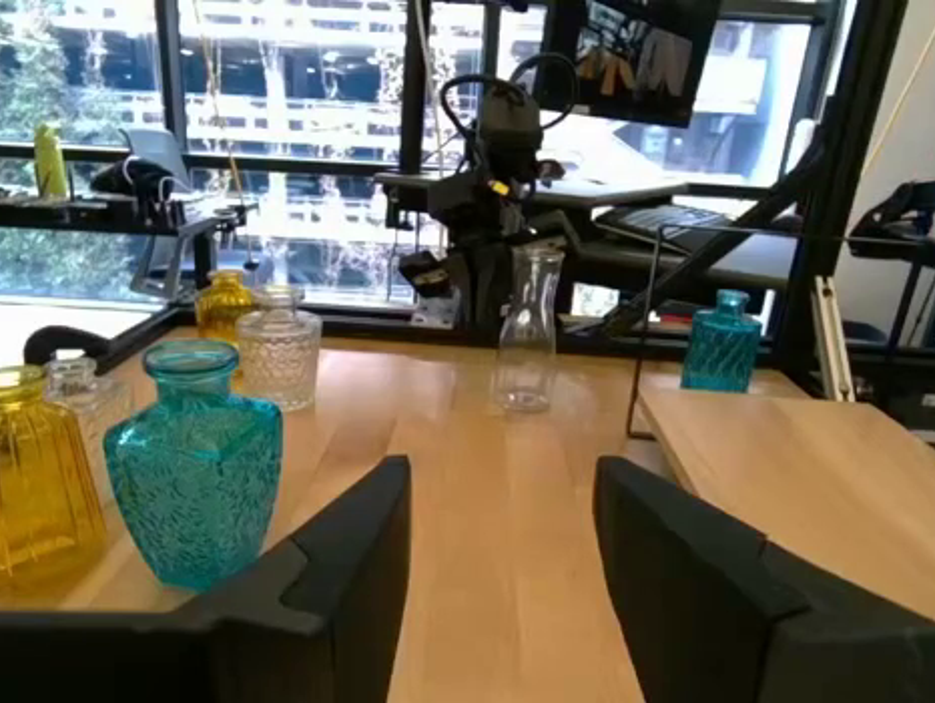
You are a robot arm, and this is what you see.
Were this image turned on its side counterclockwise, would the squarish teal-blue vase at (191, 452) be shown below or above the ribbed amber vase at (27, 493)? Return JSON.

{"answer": "above"}

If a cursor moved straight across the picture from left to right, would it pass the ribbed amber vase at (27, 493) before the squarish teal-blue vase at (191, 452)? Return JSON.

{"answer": "yes"}

